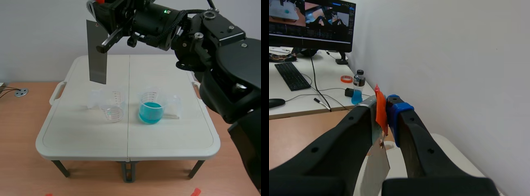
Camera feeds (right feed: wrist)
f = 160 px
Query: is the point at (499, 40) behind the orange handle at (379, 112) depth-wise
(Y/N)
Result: Y.
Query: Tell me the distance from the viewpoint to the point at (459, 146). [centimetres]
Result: Approximately 64.9 cm.
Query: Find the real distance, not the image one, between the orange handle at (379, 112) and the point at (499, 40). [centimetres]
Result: Approximately 53.1 cm.
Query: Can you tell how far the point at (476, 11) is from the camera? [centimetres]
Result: Approximately 53.9 cm.
